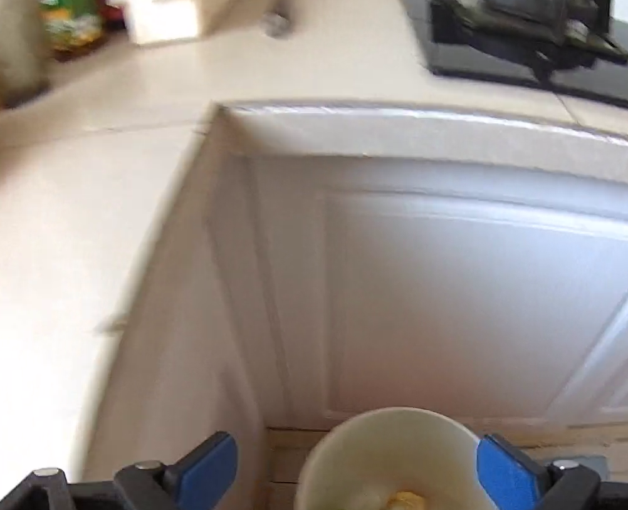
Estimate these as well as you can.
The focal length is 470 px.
distance camera pixel column 30, row 129
Answer:
37.1 cm
From pixel column 569, row 49, how far is pixel column 224, row 9?
Answer:
42.8 cm
Estimate depth: pixel column 569, row 49.
Answer:
45.6 cm
